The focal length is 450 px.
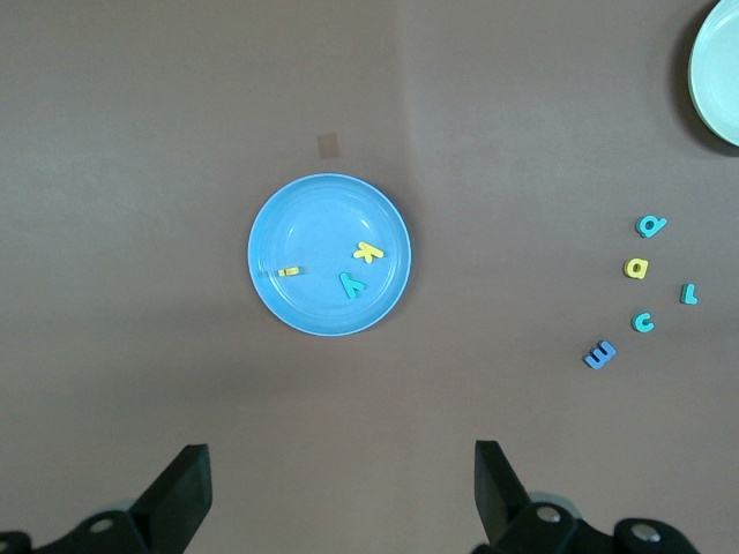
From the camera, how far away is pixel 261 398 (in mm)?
589

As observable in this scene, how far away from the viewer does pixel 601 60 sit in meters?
0.536

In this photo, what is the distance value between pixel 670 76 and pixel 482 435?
50.8cm

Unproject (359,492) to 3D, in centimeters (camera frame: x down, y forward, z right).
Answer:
(28.7, 60.8, -1.8)

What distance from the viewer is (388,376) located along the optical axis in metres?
0.587

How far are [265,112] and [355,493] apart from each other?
20.09 inches

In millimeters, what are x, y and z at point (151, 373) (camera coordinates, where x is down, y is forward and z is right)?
(120, 583, -290)

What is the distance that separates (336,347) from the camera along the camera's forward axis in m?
0.581

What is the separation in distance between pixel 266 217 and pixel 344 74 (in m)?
0.196

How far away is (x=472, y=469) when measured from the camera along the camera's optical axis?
605 millimetres

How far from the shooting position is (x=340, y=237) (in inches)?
21.91

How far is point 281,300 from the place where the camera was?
1.839 feet

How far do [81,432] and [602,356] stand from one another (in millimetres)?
697

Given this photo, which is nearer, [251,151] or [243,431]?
[251,151]

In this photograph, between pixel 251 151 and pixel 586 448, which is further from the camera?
pixel 586 448

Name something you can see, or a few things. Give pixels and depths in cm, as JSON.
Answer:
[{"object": "blue plate", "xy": [301, 231], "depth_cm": 55.4}]

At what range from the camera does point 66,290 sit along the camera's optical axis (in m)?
0.568

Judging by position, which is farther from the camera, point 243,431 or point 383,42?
point 243,431
